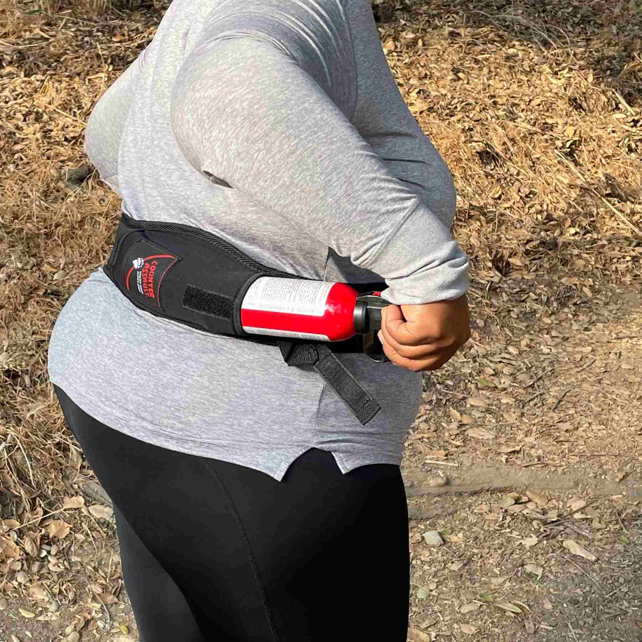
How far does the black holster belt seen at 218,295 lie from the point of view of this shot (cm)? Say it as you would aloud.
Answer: one hundred twenty-four centimetres
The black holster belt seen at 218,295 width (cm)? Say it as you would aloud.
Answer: nine centimetres
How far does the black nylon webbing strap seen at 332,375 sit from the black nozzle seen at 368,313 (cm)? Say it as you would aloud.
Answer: eight centimetres
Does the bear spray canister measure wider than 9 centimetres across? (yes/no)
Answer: no
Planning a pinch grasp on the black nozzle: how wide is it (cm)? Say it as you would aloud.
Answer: three centimetres
